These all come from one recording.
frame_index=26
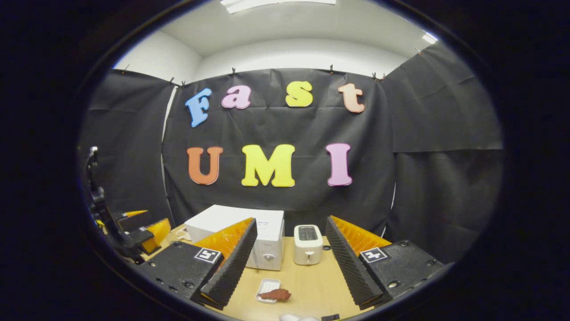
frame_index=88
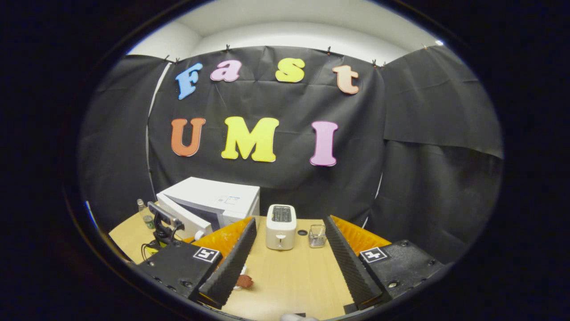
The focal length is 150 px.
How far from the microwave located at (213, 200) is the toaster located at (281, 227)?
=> I get 11.3 inches.
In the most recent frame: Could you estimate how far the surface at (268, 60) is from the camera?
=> It's roughly 29.5 inches from the lens.
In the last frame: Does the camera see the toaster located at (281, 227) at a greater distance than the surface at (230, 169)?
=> No.
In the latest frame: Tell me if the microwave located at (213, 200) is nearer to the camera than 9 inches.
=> No.
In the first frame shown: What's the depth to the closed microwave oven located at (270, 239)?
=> Close to 17.4 inches.
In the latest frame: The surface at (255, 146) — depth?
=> Looks like 34.9 inches.
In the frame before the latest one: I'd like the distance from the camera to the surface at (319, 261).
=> It's about 20.1 inches away.
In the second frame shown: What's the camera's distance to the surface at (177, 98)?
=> 28.8 inches from the camera.
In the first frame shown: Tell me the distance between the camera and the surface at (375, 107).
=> Close to 33.3 inches.
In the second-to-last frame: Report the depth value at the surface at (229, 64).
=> The depth is 34.7 inches.
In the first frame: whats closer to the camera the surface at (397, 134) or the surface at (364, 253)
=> The surface at (364, 253), I think.
